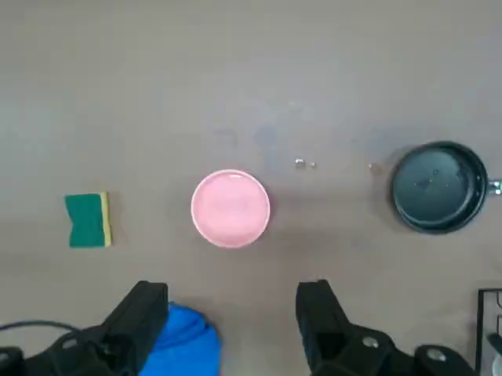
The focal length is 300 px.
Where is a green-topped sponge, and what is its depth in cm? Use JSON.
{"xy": [88, 209], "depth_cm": 56.4}
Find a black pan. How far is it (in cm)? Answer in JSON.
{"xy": [441, 184], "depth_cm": 54.3}
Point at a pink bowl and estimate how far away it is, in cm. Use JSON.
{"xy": [230, 203], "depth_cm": 54.9}
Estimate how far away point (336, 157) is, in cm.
54.7
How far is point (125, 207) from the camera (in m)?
0.58
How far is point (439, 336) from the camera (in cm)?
58.8
